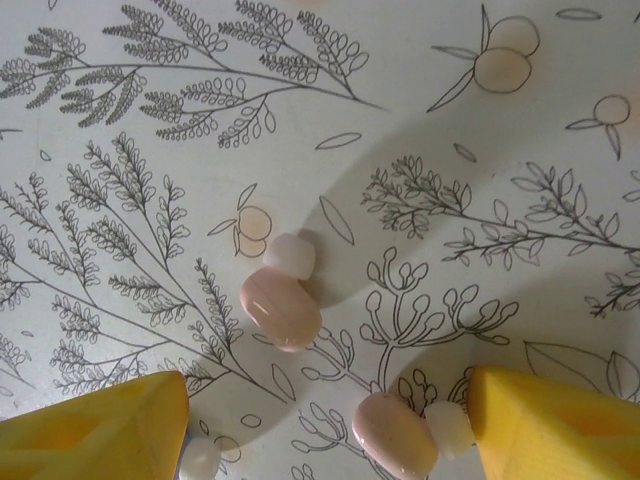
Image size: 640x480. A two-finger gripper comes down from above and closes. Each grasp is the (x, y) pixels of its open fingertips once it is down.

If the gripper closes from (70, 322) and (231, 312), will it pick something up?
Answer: No

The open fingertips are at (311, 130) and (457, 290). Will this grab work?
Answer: No

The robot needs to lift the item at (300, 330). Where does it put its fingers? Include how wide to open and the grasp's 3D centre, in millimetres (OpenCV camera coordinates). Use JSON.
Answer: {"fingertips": [[227, 219], [357, 365]], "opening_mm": 49, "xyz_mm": [-8, 13, 98]}

